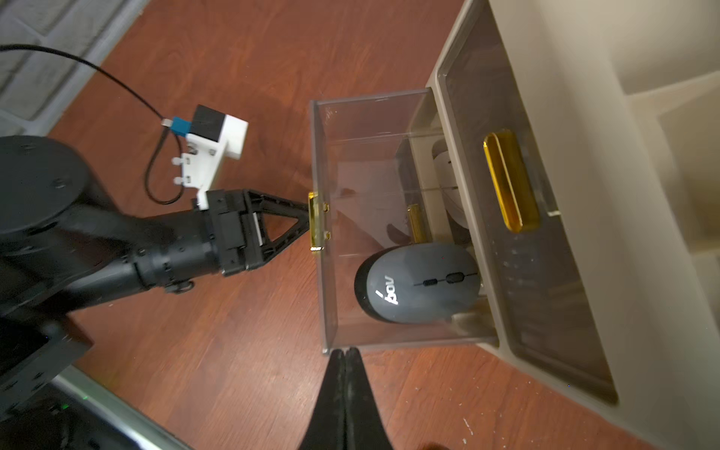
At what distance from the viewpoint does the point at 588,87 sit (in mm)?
91

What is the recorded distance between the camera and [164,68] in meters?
0.365

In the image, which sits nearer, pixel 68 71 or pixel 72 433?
pixel 72 433

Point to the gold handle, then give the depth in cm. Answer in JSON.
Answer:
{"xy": [316, 222], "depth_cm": 19.1}

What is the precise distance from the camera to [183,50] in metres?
0.370

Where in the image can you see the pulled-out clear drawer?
(319,292)

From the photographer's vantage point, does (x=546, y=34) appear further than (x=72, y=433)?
No

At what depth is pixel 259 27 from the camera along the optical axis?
1.250ft

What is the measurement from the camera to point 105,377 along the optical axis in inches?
11.72

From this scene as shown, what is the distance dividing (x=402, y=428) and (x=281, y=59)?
0.488 m

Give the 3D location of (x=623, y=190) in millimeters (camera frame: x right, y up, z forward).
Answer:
(91, 10, 84)

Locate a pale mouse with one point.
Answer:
[448, 175]

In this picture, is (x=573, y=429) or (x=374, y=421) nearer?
(x=374, y=421)

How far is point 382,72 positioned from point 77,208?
37.0 centimetres

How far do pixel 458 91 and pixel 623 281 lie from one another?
14.3cm

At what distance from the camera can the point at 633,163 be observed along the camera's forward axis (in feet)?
0.271

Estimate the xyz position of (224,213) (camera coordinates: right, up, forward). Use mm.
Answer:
(-105, 8, 210)

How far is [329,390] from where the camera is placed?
7.5 centimetres

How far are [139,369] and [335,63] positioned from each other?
45.5 cm

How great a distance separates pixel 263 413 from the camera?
0.297 metres
